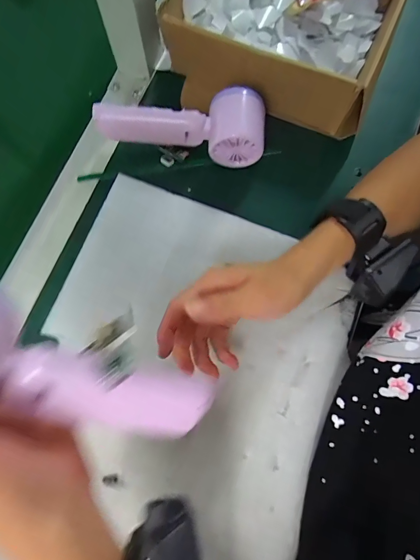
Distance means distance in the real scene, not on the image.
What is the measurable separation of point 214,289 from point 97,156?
211mm

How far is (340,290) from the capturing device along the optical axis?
338 mm

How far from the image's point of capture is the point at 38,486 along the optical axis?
16.2cm

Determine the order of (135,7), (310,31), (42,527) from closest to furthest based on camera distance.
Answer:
1. (42,527)
2. (135,7)
3. (310,31)

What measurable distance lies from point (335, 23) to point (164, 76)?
0.200 m

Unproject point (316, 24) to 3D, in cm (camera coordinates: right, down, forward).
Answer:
(11.7, -28.1, 38.0)

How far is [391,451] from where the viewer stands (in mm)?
243

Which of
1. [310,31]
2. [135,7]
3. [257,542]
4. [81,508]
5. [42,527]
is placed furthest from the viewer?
[310,31]

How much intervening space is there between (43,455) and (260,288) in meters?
0.169

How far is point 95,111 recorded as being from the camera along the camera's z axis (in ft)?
1.076

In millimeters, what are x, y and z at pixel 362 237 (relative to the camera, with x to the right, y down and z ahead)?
(131, -37, 297)

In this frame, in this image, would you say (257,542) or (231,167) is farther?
(231,167)

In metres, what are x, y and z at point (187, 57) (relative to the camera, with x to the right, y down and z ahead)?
(-0.024, -0.234, 0.364)

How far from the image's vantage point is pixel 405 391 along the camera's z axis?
25.3 cm

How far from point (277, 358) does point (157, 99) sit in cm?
31.7

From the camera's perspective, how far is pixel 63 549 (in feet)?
0.538

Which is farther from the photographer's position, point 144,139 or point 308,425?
point 144,139

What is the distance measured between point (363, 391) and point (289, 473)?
0.098 metres

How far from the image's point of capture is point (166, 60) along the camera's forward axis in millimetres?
395

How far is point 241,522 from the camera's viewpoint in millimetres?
289

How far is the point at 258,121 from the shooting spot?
33.3cm

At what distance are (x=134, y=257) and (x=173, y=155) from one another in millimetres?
117

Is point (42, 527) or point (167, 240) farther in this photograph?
point (167, 240)
